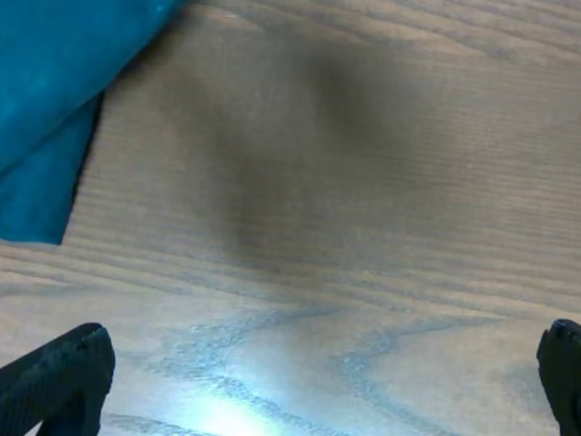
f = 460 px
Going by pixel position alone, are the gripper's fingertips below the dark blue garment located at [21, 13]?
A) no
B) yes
B) yes

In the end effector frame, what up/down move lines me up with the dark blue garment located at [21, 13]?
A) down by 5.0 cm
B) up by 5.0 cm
B) up by 5.0 cm

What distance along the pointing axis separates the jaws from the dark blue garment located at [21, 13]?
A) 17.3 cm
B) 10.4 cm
A) 17.3 cm

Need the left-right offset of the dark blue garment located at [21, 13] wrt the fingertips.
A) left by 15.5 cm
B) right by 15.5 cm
A) left by 15.5 cm

